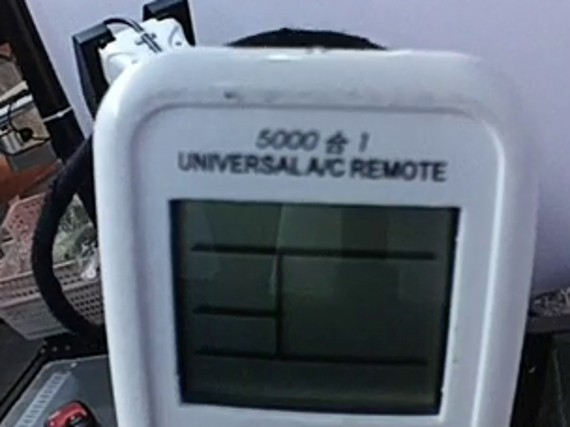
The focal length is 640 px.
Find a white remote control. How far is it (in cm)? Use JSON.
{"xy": [317, 214], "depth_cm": 7.2}
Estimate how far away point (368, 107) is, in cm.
7.0
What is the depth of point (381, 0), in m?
0.64
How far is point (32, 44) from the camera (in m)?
0.73
